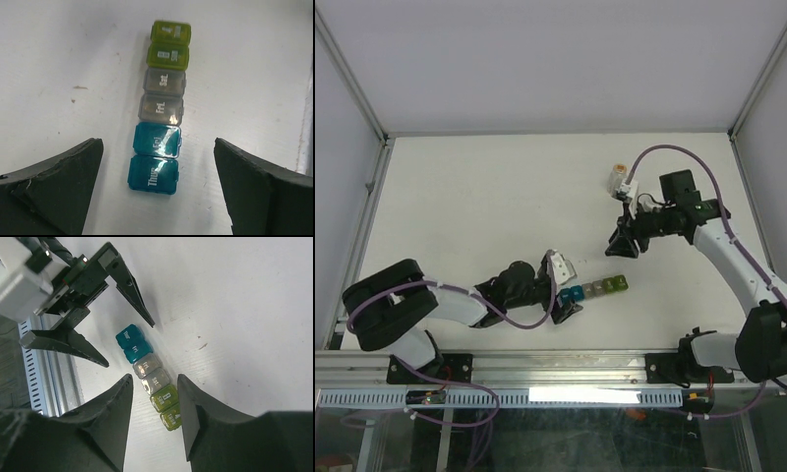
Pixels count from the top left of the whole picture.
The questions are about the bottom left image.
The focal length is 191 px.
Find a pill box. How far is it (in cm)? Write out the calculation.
Position in the image: (149, 371)
Edges: (134, 372), (158, 358)
Span in the image = sqrt((158 - 134)**2 + (372 - 358)**2) = 28 px
Real span ~ 4.4 cm
Distance from the camera = focal length * real span / span in the image = 191 * 4.4 / 28 = 30.0 cm
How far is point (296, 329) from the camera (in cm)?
26.0
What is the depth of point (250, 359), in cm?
27.3
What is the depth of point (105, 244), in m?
0.182
